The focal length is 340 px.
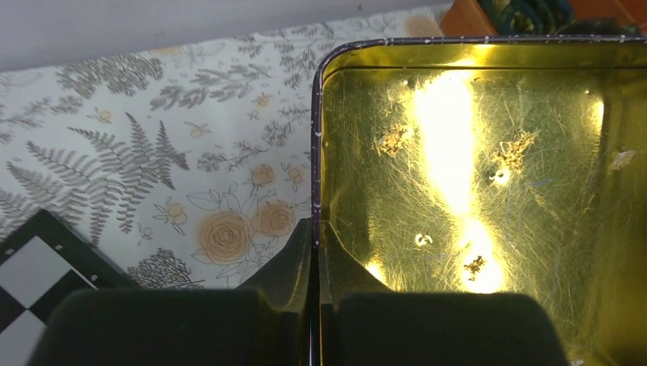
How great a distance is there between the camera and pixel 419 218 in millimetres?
156

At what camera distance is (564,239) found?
159 millimetres

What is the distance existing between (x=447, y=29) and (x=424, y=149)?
0.888ft

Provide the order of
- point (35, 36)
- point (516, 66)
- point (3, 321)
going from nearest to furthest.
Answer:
point (516, 66) < point (3, 321) < point (35, 36)

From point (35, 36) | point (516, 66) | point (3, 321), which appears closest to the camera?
point (516, 66)

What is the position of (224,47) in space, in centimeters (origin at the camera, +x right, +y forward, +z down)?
(-9.2, 31.5, -12.6)

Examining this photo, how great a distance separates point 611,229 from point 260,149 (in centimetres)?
23.4

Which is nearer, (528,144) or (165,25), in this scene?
(528,144)

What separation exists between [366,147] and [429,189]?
0.035 meters

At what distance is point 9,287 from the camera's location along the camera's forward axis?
213 millimetres

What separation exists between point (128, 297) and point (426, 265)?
0.144 metres

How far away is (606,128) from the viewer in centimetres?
15.0

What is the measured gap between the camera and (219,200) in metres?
0.269

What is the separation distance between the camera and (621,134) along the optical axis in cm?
15.0

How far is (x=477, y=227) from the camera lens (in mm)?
157

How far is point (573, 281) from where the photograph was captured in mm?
162

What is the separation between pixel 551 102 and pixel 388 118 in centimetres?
7.1

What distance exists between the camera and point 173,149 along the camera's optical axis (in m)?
0.276

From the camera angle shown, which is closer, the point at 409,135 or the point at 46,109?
the point at 409,135

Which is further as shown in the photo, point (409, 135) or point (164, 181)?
point (164, 181)

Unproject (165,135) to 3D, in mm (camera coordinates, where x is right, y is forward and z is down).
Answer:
(-129, 279, -39)

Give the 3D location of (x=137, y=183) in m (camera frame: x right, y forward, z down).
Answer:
(-0.144, 0.263, 0.000)

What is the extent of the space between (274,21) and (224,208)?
185mm
